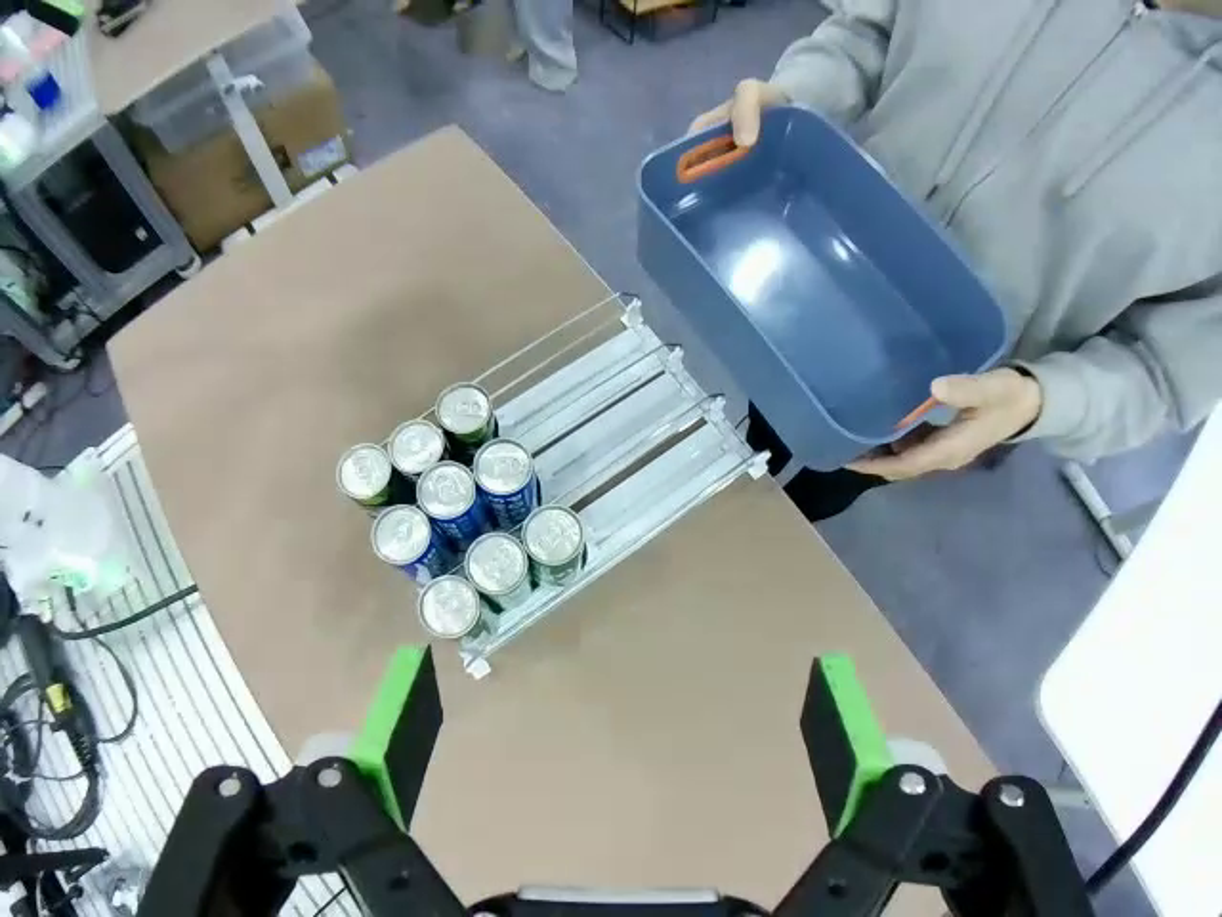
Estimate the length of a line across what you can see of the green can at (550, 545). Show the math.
Physical size ≈ 5.1 cm
Edge pixels: (524, 545), (585, 545)
Size in pixels = 585 - 524 = 61 px
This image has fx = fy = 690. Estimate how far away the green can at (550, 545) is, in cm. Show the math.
Depth = focal length × physical size / size in pixels = 690 × 5.1 / 61 = 57.7 cm
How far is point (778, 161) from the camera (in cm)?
56.7
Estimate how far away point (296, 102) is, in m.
1.616
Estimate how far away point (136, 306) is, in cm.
171.4
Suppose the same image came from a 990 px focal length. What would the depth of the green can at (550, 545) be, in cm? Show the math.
Depth = focal length × physical size / size in pixels = 990 × 5.1 / 61 = 82.8 cm
